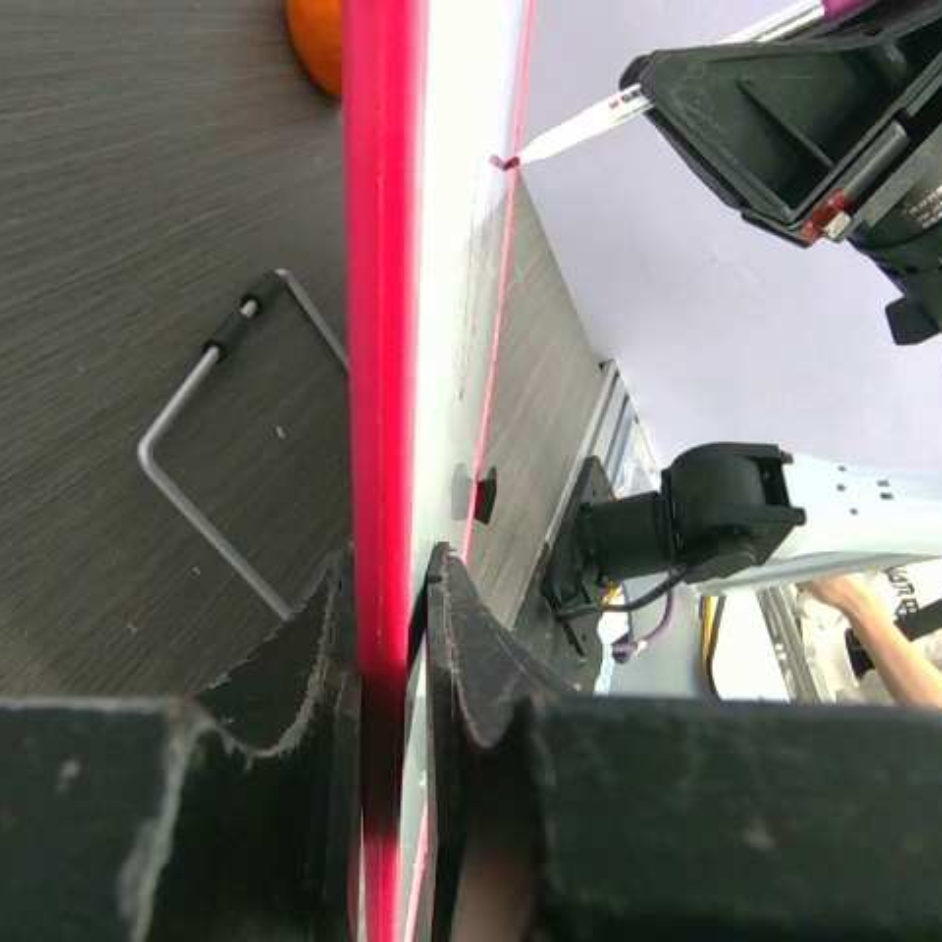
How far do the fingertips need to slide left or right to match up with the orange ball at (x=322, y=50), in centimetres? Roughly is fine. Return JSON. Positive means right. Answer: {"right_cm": -4}
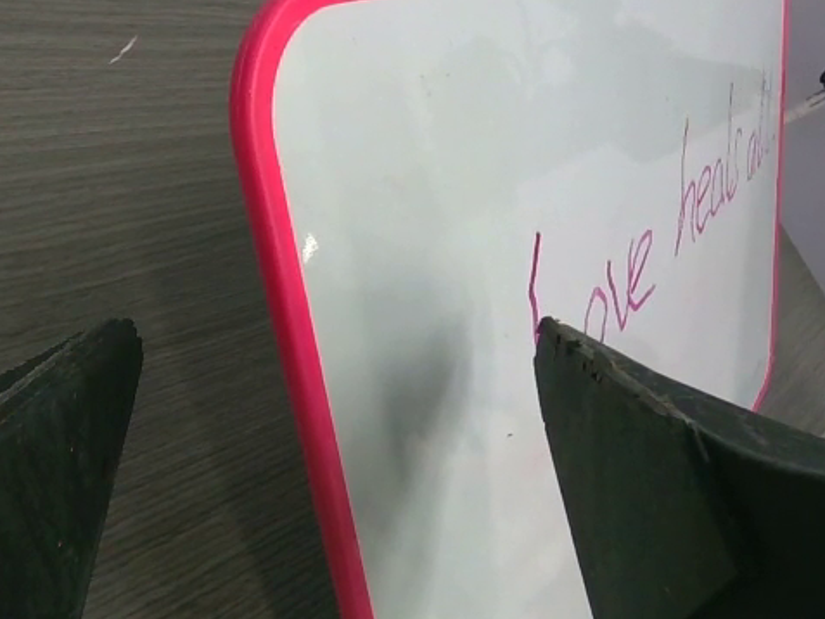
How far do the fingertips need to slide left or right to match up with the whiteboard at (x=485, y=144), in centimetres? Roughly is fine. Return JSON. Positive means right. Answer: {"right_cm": 4}
